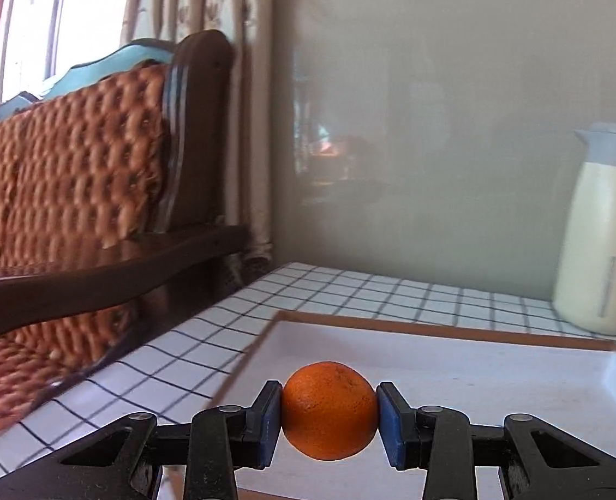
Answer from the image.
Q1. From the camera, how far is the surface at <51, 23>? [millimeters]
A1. 1088 mm

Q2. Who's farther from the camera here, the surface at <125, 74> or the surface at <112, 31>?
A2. the surface at <112, 31>

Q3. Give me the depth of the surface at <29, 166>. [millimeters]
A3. 745 mm

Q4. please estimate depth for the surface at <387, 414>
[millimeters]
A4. 112 mm

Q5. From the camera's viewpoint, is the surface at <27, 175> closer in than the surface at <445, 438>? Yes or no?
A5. no

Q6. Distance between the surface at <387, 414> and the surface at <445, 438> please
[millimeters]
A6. 33 mm

